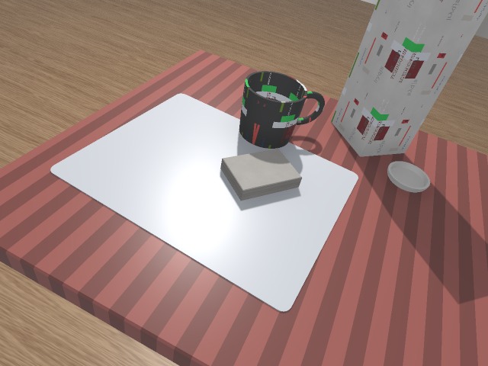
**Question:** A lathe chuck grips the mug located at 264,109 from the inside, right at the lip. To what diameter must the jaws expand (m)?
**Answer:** 0.08 m

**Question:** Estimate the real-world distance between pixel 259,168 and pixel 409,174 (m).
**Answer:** 0.23 m

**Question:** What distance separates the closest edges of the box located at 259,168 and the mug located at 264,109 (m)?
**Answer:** 0.02 m

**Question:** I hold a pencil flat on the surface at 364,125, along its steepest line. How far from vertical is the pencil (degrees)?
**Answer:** 0 deg

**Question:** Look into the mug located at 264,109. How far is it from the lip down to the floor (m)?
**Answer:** 0.07 m

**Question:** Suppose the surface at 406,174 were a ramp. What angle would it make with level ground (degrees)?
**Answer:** 0 deg

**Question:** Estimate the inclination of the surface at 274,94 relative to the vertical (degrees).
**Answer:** 3 deg

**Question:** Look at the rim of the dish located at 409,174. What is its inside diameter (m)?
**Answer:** 0.05 m

